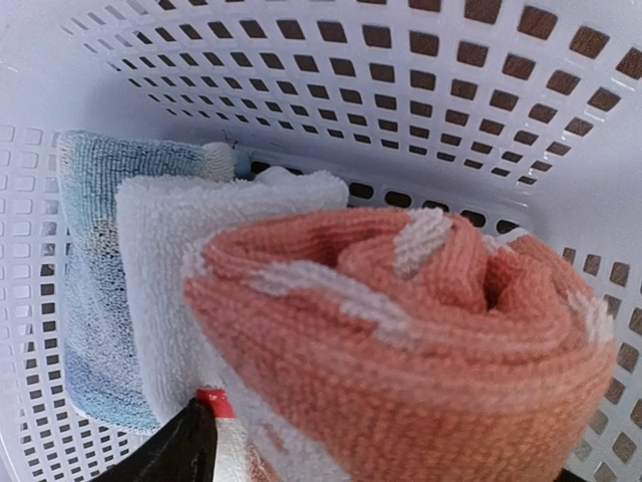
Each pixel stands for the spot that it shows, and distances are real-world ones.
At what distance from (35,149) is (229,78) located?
9.1cm

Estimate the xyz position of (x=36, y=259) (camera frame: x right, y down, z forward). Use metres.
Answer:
(-0.130, 0.009, 0.114)

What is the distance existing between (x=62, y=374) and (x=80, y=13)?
0.166 m

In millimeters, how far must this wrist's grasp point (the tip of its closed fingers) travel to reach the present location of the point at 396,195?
89

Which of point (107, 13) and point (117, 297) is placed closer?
point (107, 13)

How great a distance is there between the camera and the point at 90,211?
8.7 centimetres

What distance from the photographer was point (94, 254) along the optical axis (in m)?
0.092

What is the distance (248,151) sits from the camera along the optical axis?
0.490ft

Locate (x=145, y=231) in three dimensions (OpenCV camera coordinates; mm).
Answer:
(-43, -2, 73)

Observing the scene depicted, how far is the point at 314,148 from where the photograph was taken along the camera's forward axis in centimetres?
13.1

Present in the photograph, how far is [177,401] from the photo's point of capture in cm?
8.4

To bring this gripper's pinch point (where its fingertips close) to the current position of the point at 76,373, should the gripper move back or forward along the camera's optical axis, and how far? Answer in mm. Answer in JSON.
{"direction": "forward", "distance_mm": 22}

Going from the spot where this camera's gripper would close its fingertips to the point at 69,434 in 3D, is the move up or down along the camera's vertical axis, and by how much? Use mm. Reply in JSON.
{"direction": "down", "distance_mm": 60}

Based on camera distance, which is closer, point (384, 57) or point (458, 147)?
point (384, 57)

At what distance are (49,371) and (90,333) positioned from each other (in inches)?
2.31

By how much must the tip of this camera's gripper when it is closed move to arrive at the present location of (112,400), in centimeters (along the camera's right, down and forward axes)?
(-9.0, 1.2, 1.8)

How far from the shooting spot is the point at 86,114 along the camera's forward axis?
0.111 m

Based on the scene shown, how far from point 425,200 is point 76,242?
0.131m

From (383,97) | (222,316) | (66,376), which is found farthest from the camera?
(66,376)

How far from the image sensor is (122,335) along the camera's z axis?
0.339ft

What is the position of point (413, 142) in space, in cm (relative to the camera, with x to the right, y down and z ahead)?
(2.8, -3.1, 10.4)

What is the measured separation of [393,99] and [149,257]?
0.245 ft

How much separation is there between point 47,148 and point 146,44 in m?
0.069

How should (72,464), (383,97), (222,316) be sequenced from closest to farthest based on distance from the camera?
(222,316) → (383,97) → (72,464)

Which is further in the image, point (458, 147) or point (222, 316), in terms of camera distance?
point (458, 147)

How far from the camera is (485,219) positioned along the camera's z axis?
0.424 ft

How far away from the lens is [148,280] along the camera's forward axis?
0.248ft
